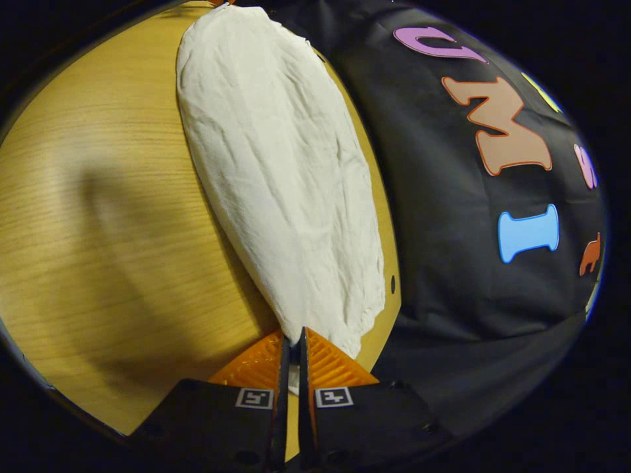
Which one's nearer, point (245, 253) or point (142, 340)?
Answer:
Point (142, 340).
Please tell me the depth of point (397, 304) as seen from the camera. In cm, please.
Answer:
62 cm.
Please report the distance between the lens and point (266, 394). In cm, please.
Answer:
6 cm.
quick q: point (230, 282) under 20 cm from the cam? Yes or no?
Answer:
Yes.
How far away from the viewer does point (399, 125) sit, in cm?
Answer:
53 cm.
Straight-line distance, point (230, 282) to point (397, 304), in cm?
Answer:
64 cm.
